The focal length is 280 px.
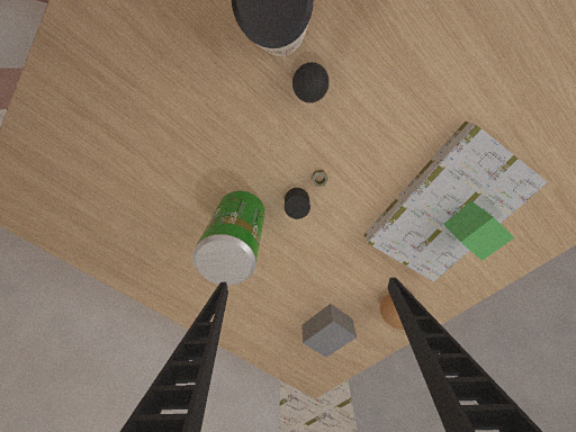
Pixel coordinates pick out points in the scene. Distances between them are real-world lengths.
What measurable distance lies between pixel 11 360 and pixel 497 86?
76.7cm

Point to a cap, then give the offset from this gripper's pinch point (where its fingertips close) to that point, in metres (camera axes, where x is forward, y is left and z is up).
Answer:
(297,204), offset (0.222, -0.003, 0.049)

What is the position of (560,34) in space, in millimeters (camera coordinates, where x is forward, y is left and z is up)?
(291, -287, 191)

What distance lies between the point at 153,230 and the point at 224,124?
195 millimetres

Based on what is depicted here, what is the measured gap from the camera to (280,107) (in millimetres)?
329

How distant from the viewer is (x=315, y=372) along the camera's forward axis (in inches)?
22.36

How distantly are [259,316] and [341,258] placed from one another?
0.187 metres

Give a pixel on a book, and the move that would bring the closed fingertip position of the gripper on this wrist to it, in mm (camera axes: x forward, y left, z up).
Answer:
(447, 194), offset (219, -194, 62)

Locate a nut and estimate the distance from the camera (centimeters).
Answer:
[320,182], 36.7 centimeters

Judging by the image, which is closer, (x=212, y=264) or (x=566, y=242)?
(x=212, y=264)

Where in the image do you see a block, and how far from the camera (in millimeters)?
[329, 331], 453 millimeters

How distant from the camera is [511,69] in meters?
0.307

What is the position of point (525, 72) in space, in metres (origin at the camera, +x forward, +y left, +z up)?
(0.308, -0.265, 0.160)

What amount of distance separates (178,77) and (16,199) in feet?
0.992

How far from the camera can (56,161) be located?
36.4 cm

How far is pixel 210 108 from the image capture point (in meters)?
0.330

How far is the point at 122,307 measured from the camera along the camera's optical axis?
1.950 feet

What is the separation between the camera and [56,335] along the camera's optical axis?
48.3cm

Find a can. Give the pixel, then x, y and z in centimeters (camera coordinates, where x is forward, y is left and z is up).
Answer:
(231, 240), at (27.4, 5.6, -2.4)

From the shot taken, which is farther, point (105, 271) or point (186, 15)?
point (105, 271)

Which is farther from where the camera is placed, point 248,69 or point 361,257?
point 361,257

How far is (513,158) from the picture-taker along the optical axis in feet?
1.084

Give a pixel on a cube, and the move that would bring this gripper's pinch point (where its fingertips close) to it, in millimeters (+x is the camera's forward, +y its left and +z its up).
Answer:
[478, 231], offset (193, -216, 16)
